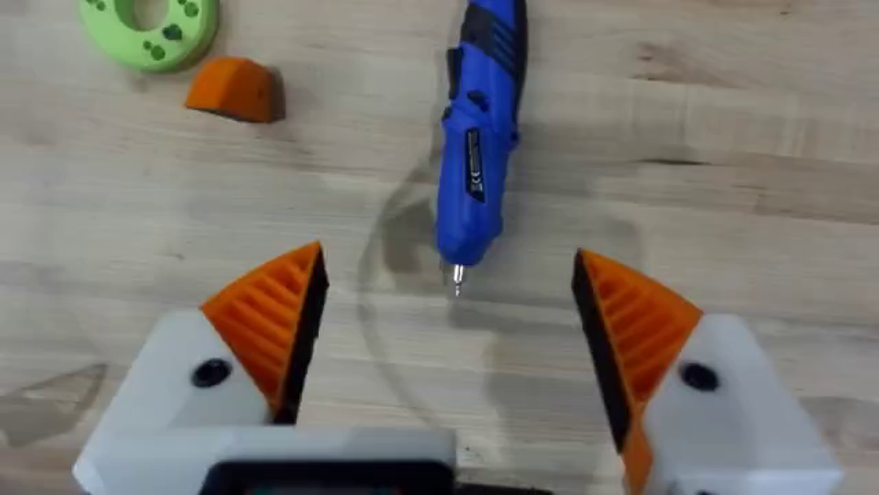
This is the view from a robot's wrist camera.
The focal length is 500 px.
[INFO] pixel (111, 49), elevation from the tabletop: 19 mm.
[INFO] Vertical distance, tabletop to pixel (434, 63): 0 mm.
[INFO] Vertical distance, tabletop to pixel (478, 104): 40 mm.
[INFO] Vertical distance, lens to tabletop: 385 mm.
